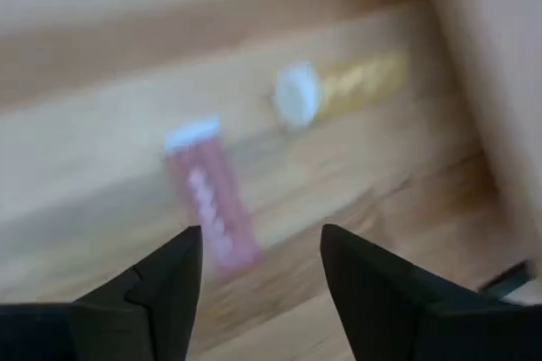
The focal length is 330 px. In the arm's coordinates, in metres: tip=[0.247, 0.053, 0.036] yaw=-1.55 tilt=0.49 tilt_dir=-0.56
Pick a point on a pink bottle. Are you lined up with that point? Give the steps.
Pink bottle: pixel (210, 191)
Spot straight below the gripper: (225, 229)
Offset right in the picture ≈ -0.008 m
Offset up in the picture ≈ 0.018 m
Picture right, in the arm's axes = (cos(yaw), sin(yaw)) = (cos(-1.55), sin(-1.55)) = (0.021, -1.000)
Picture up, in the arm's axes = (-sin(yaw), cos(yaw)) = (1.000, 0.021)
Move = offset right × picture right + offset up × picture up = -0.008 × (0.021, -1.000) + 0.018 × (1.000, 0.021) = (0.018, 0.008) m
Target = tip + move = (0.247, 0.053) + (0.018, 0.008) = (0.265, 0.061) m
Length of the move = √(0.018² + 0.008²) = 0.01970 m
Lined up (within 0.02 m)? 0.01970 < 0.02, so yes
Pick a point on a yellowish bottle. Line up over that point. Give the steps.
Yellowish bottle: pixel (337, 84)
Spot straight below the gripper: (225, 229)
Offset right in the picture ≈ 0.062 m
Offset up in the picture ≈ 0.076 m
Picture right, in the arm's axes = (cos(yaw), sin(yaw)) = (cos(-1.55), sin(-1.55)) = (0.021, -1.000)
Picture up, in the arm's axes = (-sin(yaw), cos(yaw)) = (1.000, 0.021)
Move = offset right × picture right + offset up × picture up = 0.062 × (0.021, -1.000) + 0.076 × (1.000, 0.021) = (0.077, -0.060) m
Target = tip + move = (0.247, 0.053) + (0.077, -0.060) = (0.324, -0.007) m
Length of the move = √(0.077² + (-0.060)²) = 0.098 m
Already lined up (within 0.02 m)? 0.098 ≥ 0.02, so no
